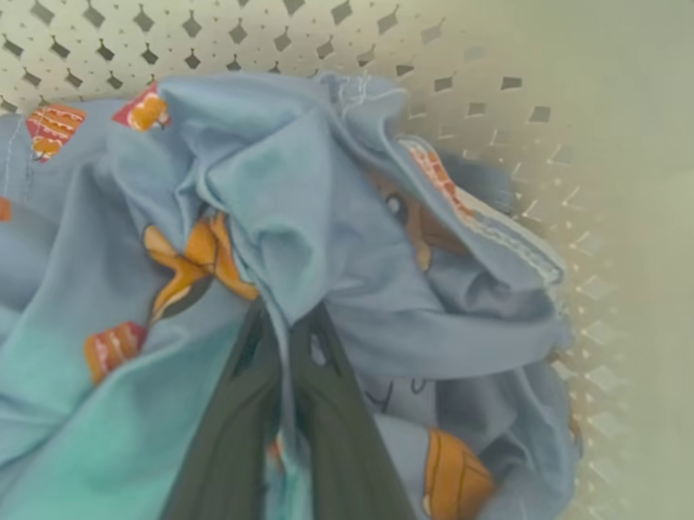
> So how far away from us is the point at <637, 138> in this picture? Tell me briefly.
Around 9.5 cm.
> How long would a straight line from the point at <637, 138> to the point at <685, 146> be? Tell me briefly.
Straight line: 0.8 cm.
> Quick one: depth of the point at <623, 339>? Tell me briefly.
Estimated at 11.1 cm.
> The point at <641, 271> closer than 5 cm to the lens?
no
